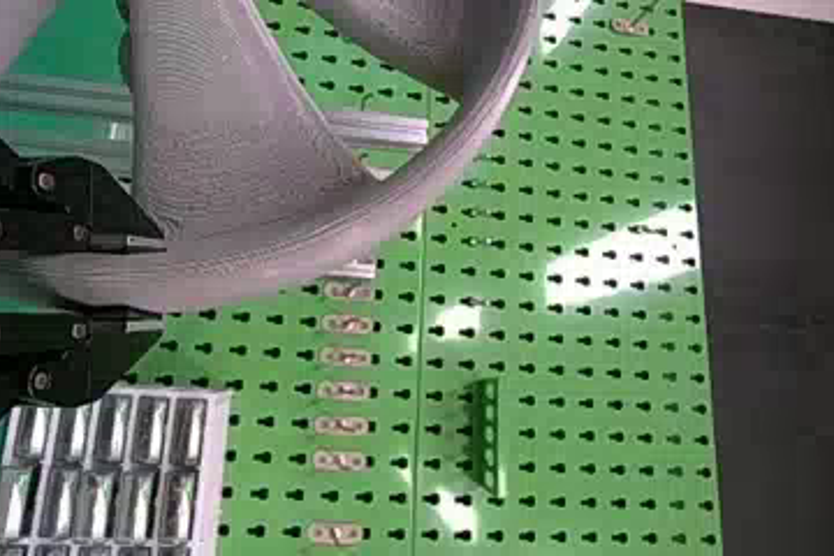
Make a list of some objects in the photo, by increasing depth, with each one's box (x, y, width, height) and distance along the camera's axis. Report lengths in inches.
- clear rectangular block: [39, 468, 42, 72]; 21.0 in
- clear rectangular block: [74, 473, 42, 67]; 21.0 in
- clear rectangular block: [114, 470, 44, 72]; 21.3 in
- clear rectangular block: [158, 473, 39, 69]; 21.6 in
- clear rectangular block: [14, 408, 37, 53]; 21.7 in
- clear rectangular block: [53, 405, 37, 58]; 21.9 in
- clear rectangular block: [95, 396, 37, 67]; 22.2 in
- clear rectangular block: [169, 401, 37, 65]; 22.3 in
- clear rectangular block: [132, 396, 37, 70]; 22.4 in
- small metal bracket: [313, 449, 55, 24]; 28.8 in
- small metal bracket: [315, 417, 56, 19]; 29.2 in
- small metal bracket: [317, 380, 54, 21]; 29.6 in
- small metal bracket: [320, 348, 53, 20]; 30.1 in
- small metal bracket: [322, 315, 53, 21]; 30.5 in
- small metal bracket: [324, 280, 51, 21]; 30.9 in
- small metal bracket: [612, 19, 39, 18]; 37.2 in

